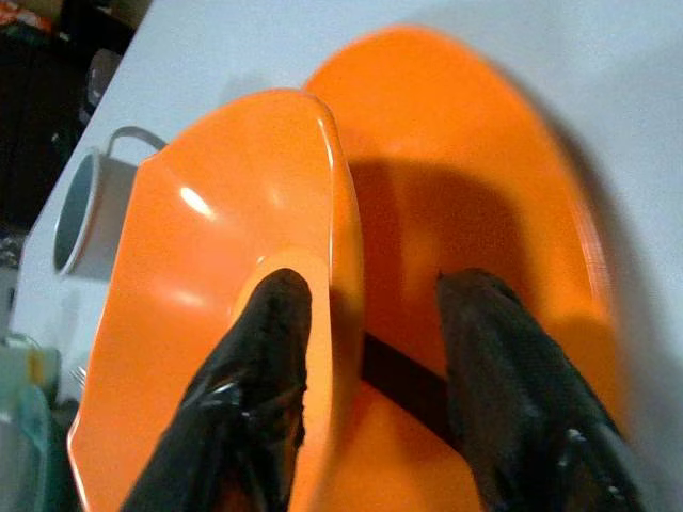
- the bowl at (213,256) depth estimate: 20.8 cm
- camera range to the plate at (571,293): 11.3 cm
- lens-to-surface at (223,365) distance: 6.7 cm
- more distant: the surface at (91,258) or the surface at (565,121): The surface at (91,258)
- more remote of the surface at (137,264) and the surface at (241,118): The surface at (137,264)
